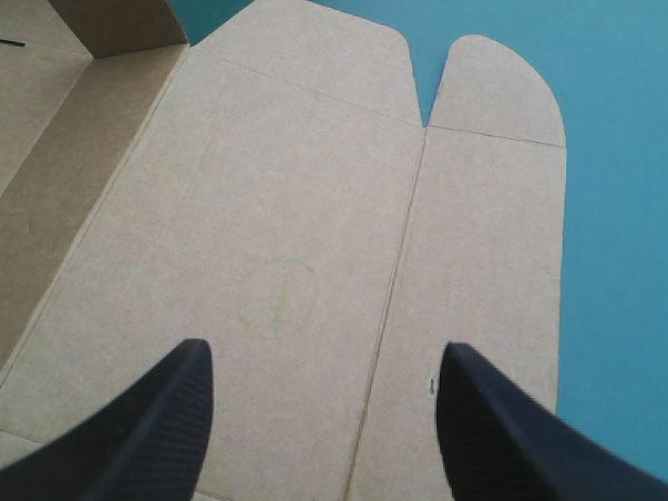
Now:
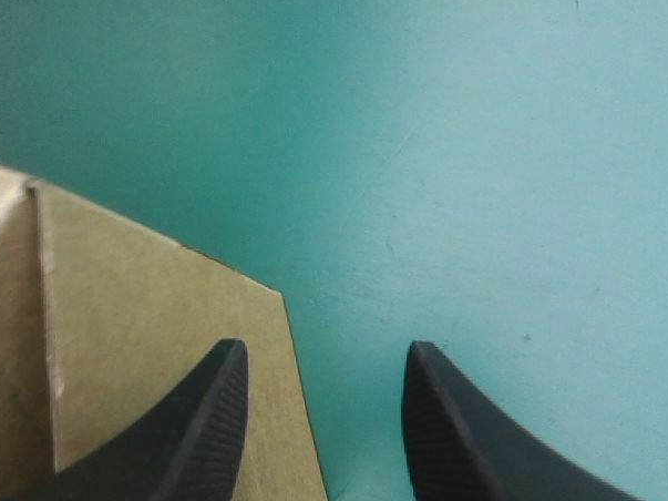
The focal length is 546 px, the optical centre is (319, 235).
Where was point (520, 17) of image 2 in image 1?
[346, 67]
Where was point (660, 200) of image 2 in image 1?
[439, 158]
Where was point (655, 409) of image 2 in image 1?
[451, 274]
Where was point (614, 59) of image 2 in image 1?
[403, 88]
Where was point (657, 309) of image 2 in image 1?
[445, 217]
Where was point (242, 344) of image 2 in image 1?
on the gripper
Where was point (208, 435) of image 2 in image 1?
on the gripper
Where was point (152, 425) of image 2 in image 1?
on the gripper
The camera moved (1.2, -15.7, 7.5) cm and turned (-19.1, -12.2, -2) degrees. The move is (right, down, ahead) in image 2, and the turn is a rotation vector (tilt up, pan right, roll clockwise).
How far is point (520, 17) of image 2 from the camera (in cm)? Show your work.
Match in image 1: (346, 67)
Lens distortion: small
With the camera's turn undone = (346, 67) rotated by (19.1, 12.2, 2) degrees = (495, -174)
Shift in y = -174 - 17 = -191 px
Pixels from centre = -174 - 235 = -409 px
Depth = (focal length * move down - pixels from centre * move ahead) / shift = (546 * (-15.7) - (-409) * 7.5) / (-191) = (-8572.2 - (-3067.5)) / (-191) = -5504.7 / (-191) = 28.8 cm
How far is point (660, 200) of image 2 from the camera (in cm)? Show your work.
Match in image 1: (439, 158)
Lens distortion: small
With the camera's turn undone = (439, 158) rotated by (19.1, 12.2, 2) degrees = (600, -53)
Shift in y = -53 - 200 = -253 px
Pixels from centre = -53 - 235 = -288 px
Depth = (focal length * move down - pixels from centre * move ahead) / shift = (546 * (-15.7) - (-288) * 7.5) / (-253) = (-8572.2 - (-2160)) / (-253) = -6412.2 / (-253) = 25.3 cm
